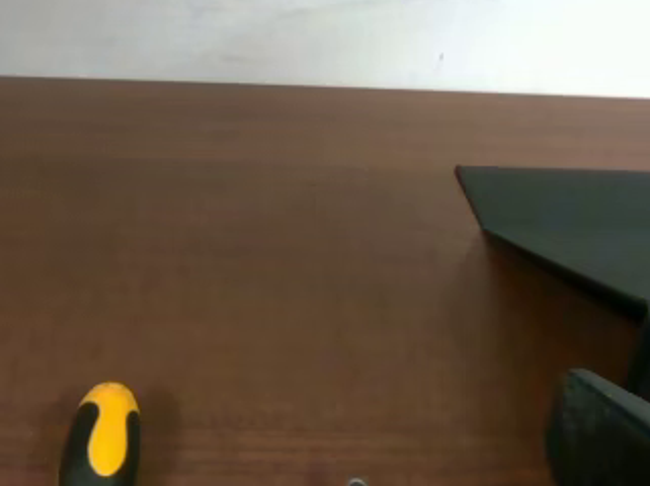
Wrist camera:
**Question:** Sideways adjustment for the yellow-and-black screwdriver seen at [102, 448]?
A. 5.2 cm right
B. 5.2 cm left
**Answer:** B.

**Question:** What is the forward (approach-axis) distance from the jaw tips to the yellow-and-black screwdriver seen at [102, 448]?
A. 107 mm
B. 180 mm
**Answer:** A.

